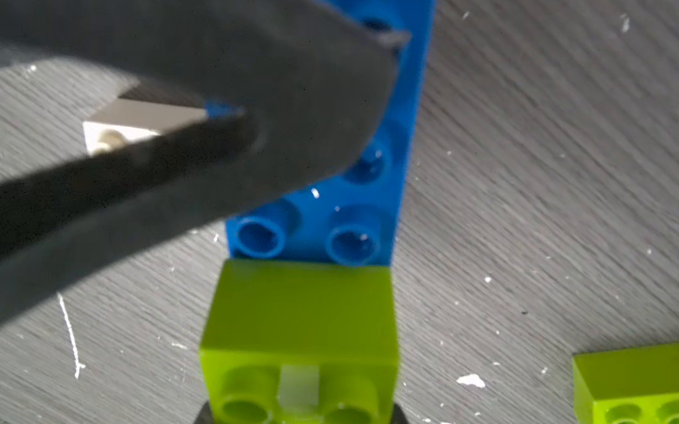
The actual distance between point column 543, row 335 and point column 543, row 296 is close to 0.7 inches.
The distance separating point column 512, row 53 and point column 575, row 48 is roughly 0.6 inches.
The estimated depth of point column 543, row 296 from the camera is 6.1 inches.
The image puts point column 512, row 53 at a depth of 4.5 inches.
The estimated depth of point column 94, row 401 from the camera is 8.2 inches.
